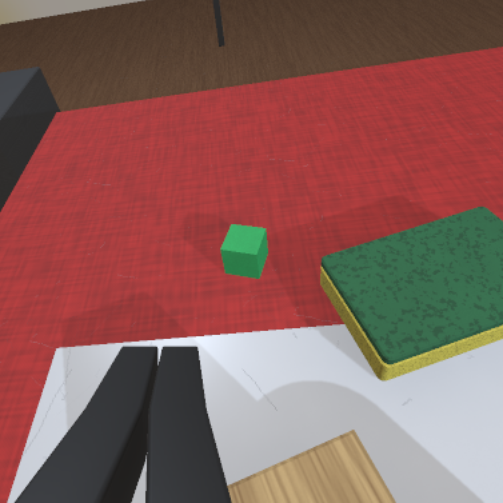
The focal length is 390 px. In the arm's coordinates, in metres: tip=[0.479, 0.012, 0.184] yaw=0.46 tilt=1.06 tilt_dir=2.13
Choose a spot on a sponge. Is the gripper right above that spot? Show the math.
Sponge: at (442, 290)
Going straight down, the gripper lands at: (229, 496)
Gap right in the image ≈ 0.116 m
Gap up in the image ≈ 0.081 m
Image right, in the arm's axes = (cos(yaw), sin(yaw)) = (cos(0.46), sin(0.46)) = (0.896, 0.444)
Image up, in the arm's axes = (-sin(yaw), cos(yaw)) = (-0.444, 0.896)
Move = gap right · image right + gap up · image up = 0.116 · (0.896, 0.444) + 0.081 · (-0.444, 0.896) = (0.068, 0.124) m
New position = tip + move = (0.479, 0.012) + (0.068, 0.124) = (0.547, 0.136) m
Length of the move = √(0.068² + 0.124²) = 0.141 m
Lined up (within 0.02 m)? 0.141 ≥ 0.02, so no
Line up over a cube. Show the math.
Cube: at (244, 251)
Going straight down, the gripper lands at: (229, 496)
Gap right in the image ≈ 0.016 m
Gap up in the image ≈ 0.125 m
Image right, in the arm's axes = (cos(yaw), sin(yaw)) = (cos(0.46), sin(0.46)) = (0.896, 0.444)
Image up, in the arm's axes = (-sin(yaw), cos(yaw)) = (-0.444, 0.896)
Move = gap right · image right + gap up · image up = 0.016 · (0.896, 0.444) + 0.125 · (-0.444, 0.896) = (-0.041, 0.119) m
New position = tip + move = (0.479, 0.012) + (-0.041, 0.119) = (0.438, 0.131) m
Length of the move = √((-0.041)² + 0.119²) = 0.126 m
Already lined up (within 0.02 m)? 0.126 ≥ 0.02, so no
